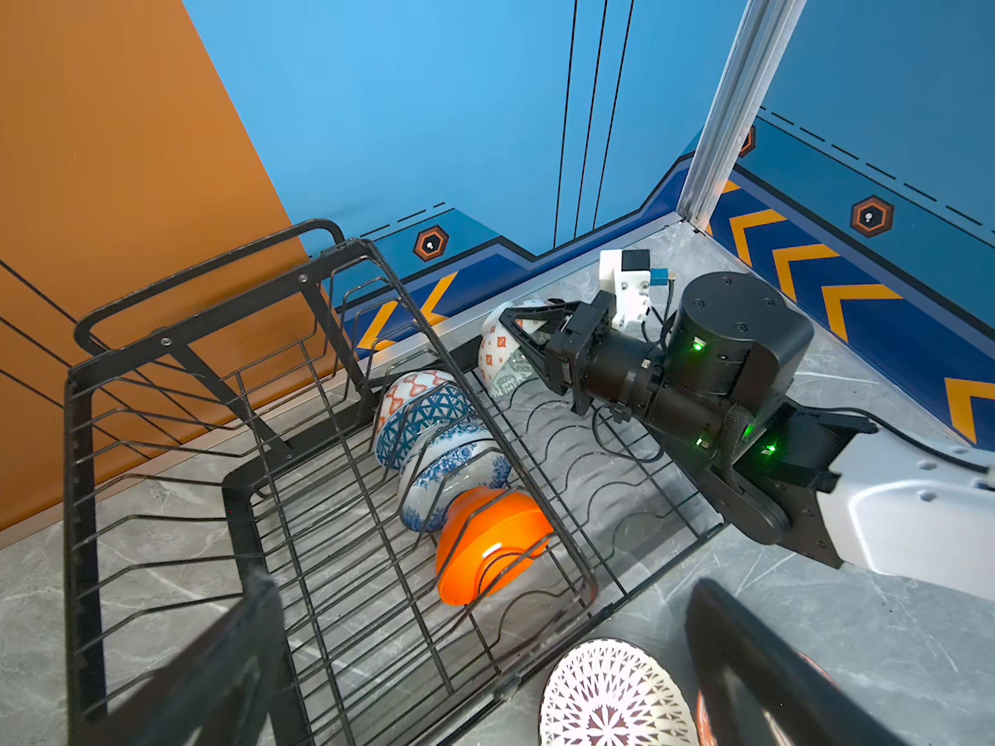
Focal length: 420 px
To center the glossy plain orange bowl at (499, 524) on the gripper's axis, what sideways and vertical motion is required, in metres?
right: 0.013 m, then down: 0.162 m
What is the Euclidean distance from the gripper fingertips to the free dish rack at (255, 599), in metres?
roughly 0.047 m
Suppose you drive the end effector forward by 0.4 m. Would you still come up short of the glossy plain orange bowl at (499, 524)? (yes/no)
no
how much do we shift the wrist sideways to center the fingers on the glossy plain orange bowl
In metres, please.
right: 0.013 m
